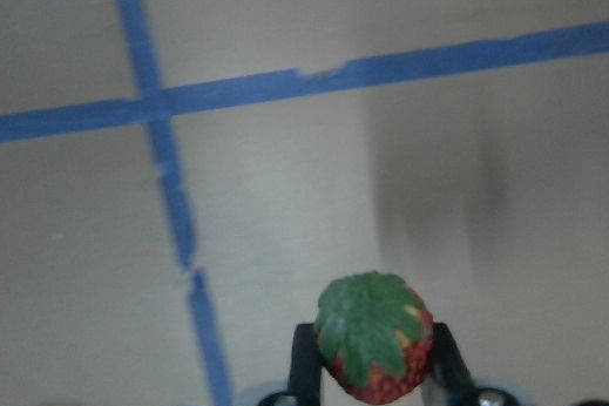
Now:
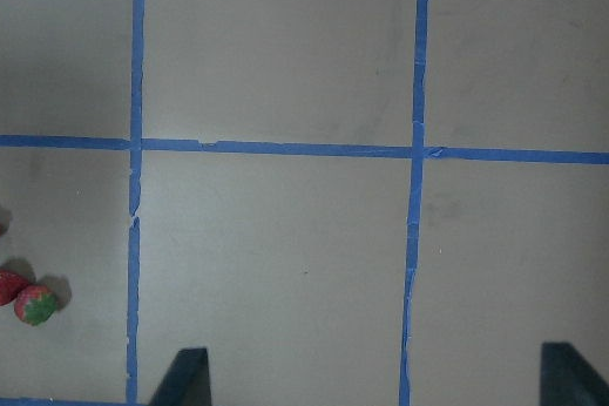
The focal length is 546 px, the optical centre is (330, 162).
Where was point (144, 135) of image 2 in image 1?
[171, 81]
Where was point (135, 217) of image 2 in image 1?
[191, 270]
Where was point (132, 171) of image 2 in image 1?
[163, 170]
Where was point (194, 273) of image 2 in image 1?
hidden
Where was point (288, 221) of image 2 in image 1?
[548, 226]
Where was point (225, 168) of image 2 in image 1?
[377, 125]
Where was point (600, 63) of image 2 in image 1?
out of view
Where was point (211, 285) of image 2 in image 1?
hidden
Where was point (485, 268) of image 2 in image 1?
out of view
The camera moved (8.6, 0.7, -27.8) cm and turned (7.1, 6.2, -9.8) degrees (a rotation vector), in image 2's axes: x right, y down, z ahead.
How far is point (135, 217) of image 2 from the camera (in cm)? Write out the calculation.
In image 1: (191, 270)
Lens distortion: small
Corrected for the turn = (191, 270) rotated by (-7.1, -6.2, 9.8) degrees = (97, 315)
Shift in y = 315 - 217 = 98 px
Pixels from centre = 315 - 162 = 153 px
Depth = (focal length · move down - pixels from centre · move ahead) / shift = (546 · 0.7 - 153 · (-27.8)) / 98 = (382.2 - (-4253.4)) / 98 = 4635.6 / 98 = 47.3 cm
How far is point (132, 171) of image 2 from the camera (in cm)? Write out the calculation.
In image 1: (163, 170)
Lens distortion: small
Corrected for the turn = (163, 170) rotated by (-7.1, -6.2, 9.8) degrees = (90, 204)
Shift in x = 90 - 132 = -42 px
Pixels from centre = 90 - 330 = -240 px
Depth = (focal length · move right - pixels from centre · move ahead) / shift = (546 · 8.6 - (-240) · (-27.8)) / (-42) = (4695.6 - 6672) / (-42) = -1976.4 / (-42) = 47.1 cm
